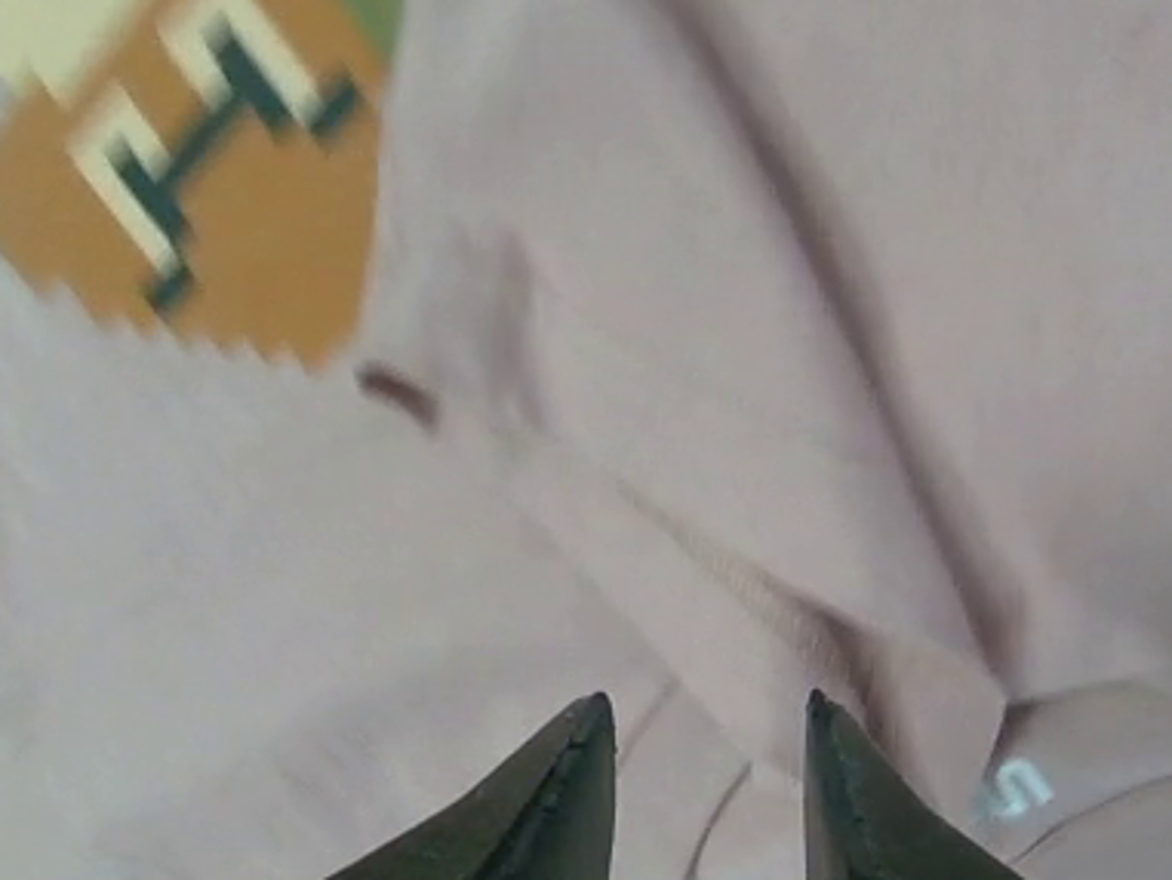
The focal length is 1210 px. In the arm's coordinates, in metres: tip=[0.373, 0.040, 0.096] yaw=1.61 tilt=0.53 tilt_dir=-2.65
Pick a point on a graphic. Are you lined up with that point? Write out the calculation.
Graphic: at (186, 35)
Going straight down, the gripper lands at: (835, 503)
Gap right in the image ≈ -0.125 m
Gap up in the image ≈ 0.080 m
Image right, in the arm's axes = (cos(yaw), sin(yaw)) = (cos(1.61), sin(1.61)) = (-0.039, 0.999)
Image up, in the arm's axes = (-sin(yaw), cos(yaw)) = (-0.999, -0.039)
Move = gap right × image right + gap up × image up = -0.125 × (-0.039, 0.999) + 0.080 × (-0.999, -0.039) = (-0.075, -0.128) m
Goal = tip + move = (0.373, 0.040) + (-0.075, -0.128) = (0.298, -0.088) m
Length of the move = √((-0.075)² + (-0.128)²) = 0.148 m
Lined up (within 0.02 m)? 0.148 ≥ 0.02, so no
